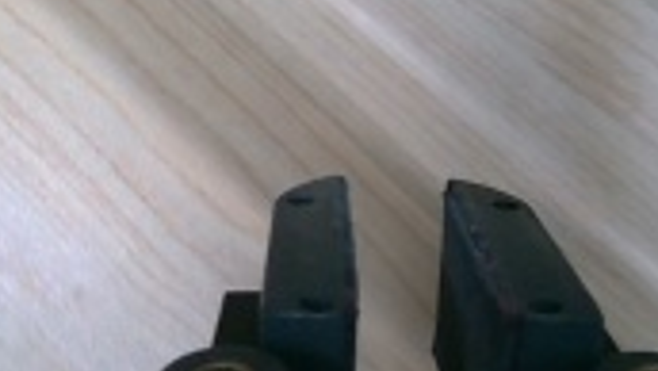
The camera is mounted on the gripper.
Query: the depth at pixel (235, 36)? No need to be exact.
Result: It's 0.14 m away.
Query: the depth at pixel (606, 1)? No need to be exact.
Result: It's 0.13 m away.
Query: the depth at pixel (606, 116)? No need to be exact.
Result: It's 0.13 m away.
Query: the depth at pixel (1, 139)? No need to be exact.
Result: It's 0.14 m away.
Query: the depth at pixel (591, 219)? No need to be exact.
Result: It's 0.13 m away.
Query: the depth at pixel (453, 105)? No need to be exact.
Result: It's 0.13 m away.
